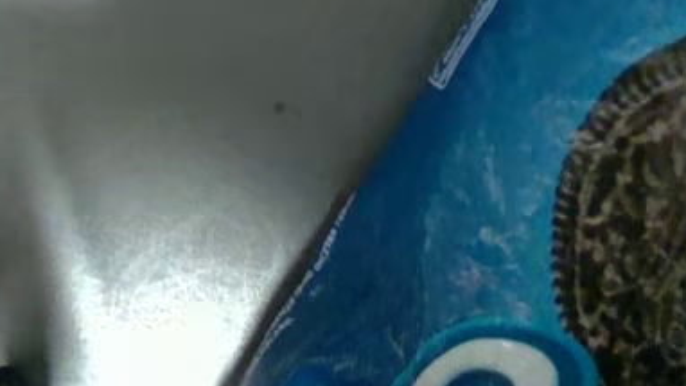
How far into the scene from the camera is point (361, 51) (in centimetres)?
7.9

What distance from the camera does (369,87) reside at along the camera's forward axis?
8.0cm

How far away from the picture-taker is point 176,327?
0.09m

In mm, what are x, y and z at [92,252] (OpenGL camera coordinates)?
(-38, -9, -85)

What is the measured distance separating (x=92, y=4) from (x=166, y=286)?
1.64 inches

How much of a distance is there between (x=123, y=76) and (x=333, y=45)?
0.03 meters

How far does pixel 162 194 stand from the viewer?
8.3 cm

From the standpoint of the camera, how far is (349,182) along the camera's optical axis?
0.277 ft

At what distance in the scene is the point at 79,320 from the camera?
89 mm

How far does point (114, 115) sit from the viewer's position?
78 millimetres

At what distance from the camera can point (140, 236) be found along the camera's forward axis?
8.5cm

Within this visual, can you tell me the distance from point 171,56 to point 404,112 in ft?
0.11

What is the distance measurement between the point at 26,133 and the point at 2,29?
0.55 inches

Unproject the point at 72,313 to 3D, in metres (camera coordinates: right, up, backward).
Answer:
(-0.042, -0.019, -0.088)
